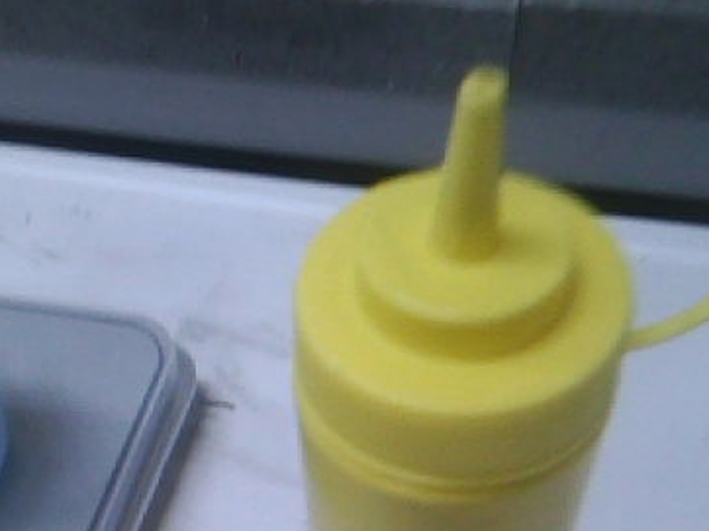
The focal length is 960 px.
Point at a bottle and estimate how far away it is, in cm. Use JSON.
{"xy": [465, 298], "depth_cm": 15.3}
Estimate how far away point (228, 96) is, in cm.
42.4
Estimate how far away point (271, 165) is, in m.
0.453
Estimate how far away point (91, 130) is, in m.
0.471
